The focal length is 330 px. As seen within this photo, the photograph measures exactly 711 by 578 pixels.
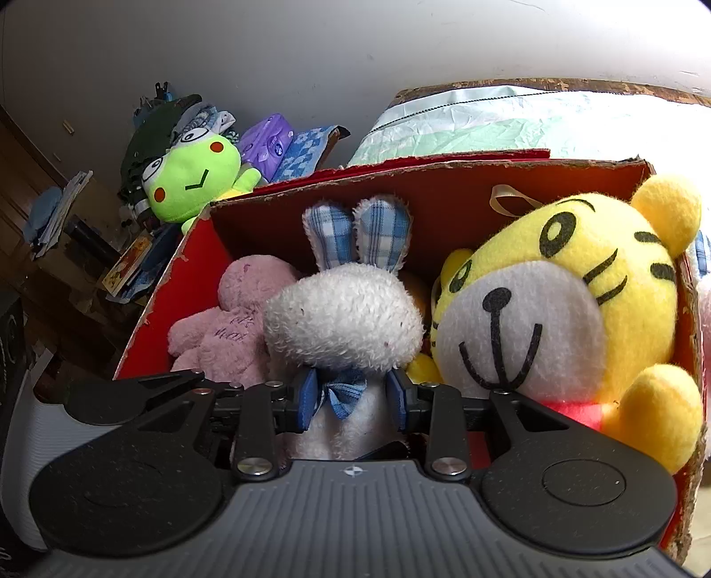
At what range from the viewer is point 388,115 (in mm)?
470

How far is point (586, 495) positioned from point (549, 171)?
134 millimetres

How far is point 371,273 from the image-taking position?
0.504 feet

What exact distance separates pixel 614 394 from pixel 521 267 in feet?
0.179

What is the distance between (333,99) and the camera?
23.84 inches

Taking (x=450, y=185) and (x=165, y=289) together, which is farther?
(x=165, y=289)

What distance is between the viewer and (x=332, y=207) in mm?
193

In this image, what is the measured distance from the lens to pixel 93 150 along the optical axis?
3.609 feet

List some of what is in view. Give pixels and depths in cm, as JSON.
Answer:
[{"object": "pale green bed sheet", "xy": [488, 119], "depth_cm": 36.4}, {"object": "pink plush bear", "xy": [222, 333], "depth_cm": 20.0}, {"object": "bright green plush frog", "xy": [190, 183], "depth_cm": 37.5}, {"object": "white muzzle", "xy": [556, 321], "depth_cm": 8.8}, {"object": "red cardboard box", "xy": [186, 267], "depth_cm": 22.9}]

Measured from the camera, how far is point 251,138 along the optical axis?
54.0 centimetres

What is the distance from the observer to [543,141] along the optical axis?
1.006ft

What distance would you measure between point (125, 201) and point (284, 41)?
1.613 feet

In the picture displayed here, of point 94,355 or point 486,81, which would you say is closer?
point 486,81

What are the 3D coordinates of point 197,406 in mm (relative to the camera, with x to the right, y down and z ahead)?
(-43, 32, 78)

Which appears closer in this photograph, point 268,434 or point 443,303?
point 268,434

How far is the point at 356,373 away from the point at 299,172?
43.3cm

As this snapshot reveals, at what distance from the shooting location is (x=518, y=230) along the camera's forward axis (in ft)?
0.388

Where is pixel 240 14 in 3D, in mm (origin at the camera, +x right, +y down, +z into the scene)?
(-228, -545, 460)
